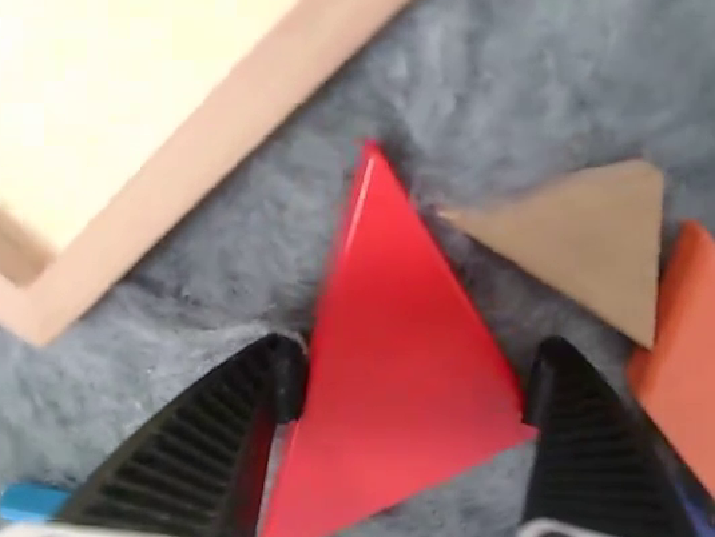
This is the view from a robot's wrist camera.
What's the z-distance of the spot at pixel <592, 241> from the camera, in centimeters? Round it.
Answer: Depth: 10 cm.
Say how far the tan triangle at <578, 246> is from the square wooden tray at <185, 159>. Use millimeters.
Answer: Best guess: 65 mm.
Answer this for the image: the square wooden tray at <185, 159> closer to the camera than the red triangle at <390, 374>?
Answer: Yes
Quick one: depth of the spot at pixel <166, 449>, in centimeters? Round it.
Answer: About 9 cm from the camera.
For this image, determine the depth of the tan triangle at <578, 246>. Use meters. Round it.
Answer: It's 0.10 m away.
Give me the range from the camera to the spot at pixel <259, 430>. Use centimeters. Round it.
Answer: Maybe 10 cm.
